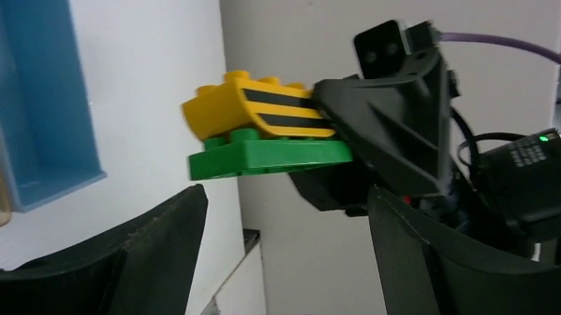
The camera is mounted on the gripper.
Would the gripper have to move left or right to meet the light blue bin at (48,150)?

left

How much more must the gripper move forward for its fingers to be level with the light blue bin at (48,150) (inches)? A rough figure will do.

5

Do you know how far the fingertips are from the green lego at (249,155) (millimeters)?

39

